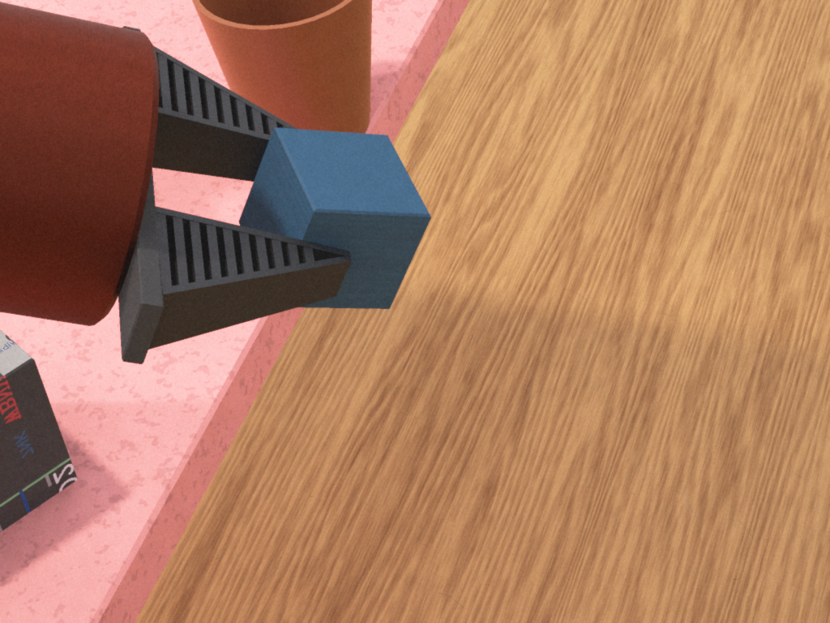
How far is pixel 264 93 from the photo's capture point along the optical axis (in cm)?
88.0

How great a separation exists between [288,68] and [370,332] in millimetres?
987

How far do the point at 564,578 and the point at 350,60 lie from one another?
0.811 metres

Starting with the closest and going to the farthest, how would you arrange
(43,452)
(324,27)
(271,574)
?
1. (43,452)
2. (324,27)
3. (271,574)

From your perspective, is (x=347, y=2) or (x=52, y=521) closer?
(x=52, y=521)

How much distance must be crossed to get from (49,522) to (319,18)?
257mm

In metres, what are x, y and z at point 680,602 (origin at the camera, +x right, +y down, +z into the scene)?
(0.222, 0.243, 1.564)

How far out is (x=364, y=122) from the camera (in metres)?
0.920

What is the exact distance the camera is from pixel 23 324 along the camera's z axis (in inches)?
33.59

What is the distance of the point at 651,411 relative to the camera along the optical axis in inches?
67.83

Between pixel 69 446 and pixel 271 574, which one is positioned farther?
pixel 271 574

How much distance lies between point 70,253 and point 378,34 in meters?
0.516

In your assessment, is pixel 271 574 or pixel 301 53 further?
pixel 271 574

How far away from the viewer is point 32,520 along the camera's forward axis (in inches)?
30.15

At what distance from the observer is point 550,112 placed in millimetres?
2062

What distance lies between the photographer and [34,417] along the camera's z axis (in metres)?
0.744

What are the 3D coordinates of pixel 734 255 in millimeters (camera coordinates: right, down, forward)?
(319, -56, 1862)

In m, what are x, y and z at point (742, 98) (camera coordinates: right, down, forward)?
(0.358, -0.232, 2.040)

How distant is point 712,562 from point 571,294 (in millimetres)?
359

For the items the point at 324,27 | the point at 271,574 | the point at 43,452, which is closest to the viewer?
the point at 43,452

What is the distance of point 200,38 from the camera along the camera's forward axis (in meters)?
1.002

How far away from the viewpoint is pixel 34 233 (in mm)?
486

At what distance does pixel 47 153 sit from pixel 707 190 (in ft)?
4.959
